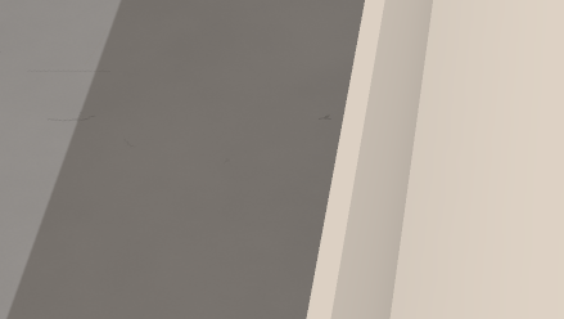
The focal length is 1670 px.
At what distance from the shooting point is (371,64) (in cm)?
36.5

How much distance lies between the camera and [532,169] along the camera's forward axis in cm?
51.1

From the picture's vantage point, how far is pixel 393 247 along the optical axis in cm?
46.4

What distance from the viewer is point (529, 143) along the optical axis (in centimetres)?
52.0

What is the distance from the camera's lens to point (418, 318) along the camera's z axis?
1.533 feet

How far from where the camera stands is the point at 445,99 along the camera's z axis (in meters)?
0.54

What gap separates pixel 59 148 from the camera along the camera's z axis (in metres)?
0.53
